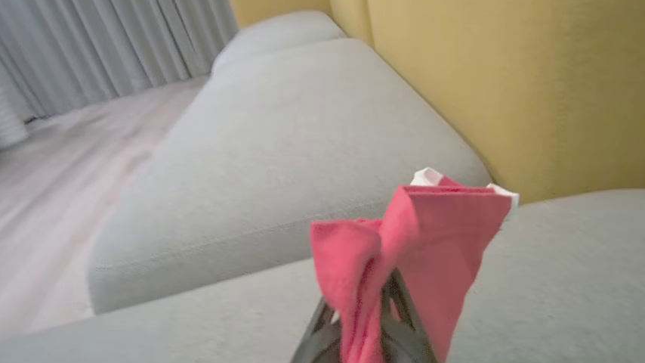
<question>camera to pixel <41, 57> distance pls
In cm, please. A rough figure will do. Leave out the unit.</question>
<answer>331</answer>
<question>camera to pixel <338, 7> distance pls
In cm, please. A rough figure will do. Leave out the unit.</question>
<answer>194</answer>
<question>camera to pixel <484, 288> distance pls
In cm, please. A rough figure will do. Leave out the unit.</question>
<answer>23</answer>
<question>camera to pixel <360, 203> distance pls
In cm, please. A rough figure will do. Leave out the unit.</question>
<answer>45</answer>
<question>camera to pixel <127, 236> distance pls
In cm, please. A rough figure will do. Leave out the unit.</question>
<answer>49</answer>
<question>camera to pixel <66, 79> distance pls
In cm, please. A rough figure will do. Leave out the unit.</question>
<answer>339</answer>
